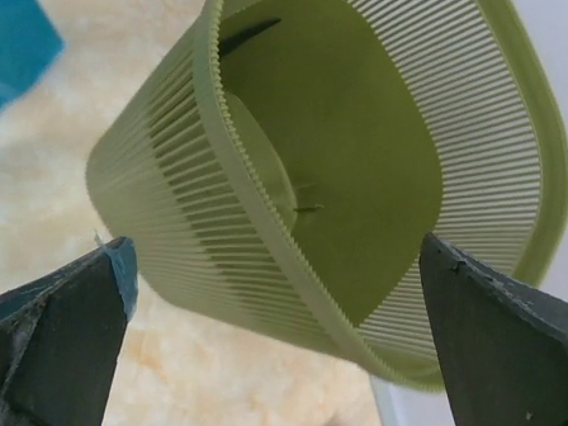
Give me the depth of point (298, 315). Measure in mm. Digits only.
248

Give me the depth of point (424, 350). Measure in mm. Digits only.
288

Give me the depth of point (476, 166). Measure in mm. Digits only.
386

Give me the depth of point (353, 62). Measure in mm. Digits only.
415

Give me the depth of point (450, 273). Measure in mm. Digits only.
125

Give me the depth of point (425, 200). Measure in mm. Digits only.
423

